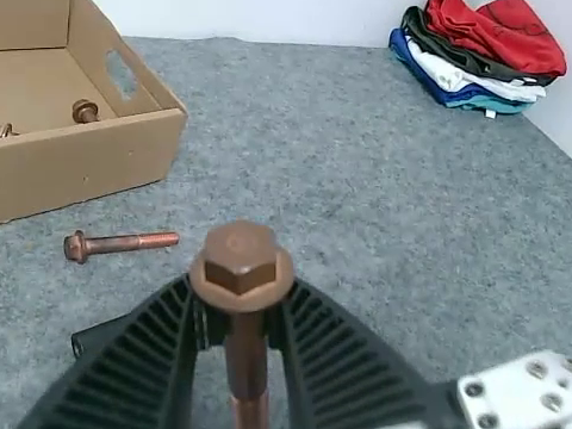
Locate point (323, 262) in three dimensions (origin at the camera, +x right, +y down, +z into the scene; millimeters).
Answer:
(29, 37, 416)

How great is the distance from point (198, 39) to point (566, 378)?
51.6 centimetres

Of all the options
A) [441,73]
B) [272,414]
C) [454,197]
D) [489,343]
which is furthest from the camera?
[441,73]

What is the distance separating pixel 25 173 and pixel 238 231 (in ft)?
0.84

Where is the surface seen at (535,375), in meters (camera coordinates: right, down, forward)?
(0.076, 0.049, 0.170)

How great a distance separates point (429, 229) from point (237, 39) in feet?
1.01

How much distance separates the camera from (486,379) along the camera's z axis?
171mm

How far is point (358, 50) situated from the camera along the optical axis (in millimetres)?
710

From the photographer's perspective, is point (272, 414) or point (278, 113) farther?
point (278, 113)

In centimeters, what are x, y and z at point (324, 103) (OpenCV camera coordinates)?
(4.2, -12.2, 58.2)

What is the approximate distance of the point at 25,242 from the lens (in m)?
0.34

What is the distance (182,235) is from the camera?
38.5cm

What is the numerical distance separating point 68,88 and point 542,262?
1.510 ft

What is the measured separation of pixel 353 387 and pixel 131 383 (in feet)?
0.12

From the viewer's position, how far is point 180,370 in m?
0.10

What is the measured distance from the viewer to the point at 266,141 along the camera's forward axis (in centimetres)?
49.6

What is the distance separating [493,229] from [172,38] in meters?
0.38

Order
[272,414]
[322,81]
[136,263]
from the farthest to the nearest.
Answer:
1. [322,81]
2. [136,263]
3. [272,414]

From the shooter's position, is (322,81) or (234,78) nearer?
(234,78)

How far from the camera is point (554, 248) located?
0.55 meters

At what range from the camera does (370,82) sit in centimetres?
65.6

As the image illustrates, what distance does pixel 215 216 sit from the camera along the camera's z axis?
1.341 ft

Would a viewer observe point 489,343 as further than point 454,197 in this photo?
No
